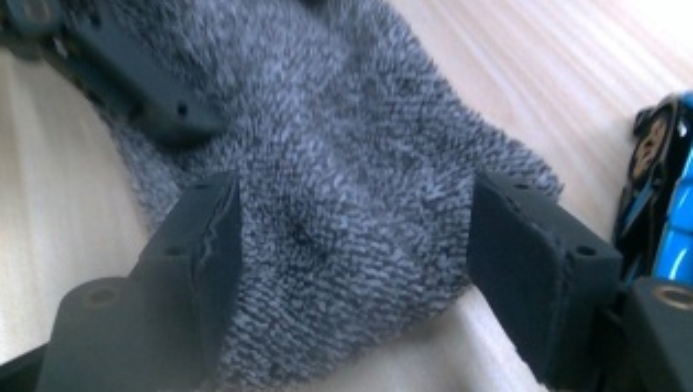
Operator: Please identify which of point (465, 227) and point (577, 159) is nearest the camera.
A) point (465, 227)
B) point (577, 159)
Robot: A) point (465, 227)
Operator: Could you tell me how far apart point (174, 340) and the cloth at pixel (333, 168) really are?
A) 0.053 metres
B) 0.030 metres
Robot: A) 0.053 metres
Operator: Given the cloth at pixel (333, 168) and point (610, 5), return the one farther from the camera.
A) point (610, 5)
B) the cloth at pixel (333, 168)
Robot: A) point (610, 5)
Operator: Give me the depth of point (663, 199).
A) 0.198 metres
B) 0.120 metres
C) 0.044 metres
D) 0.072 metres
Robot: B) 0.120 metres
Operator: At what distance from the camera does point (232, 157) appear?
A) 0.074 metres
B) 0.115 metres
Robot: B) 0.115 metres
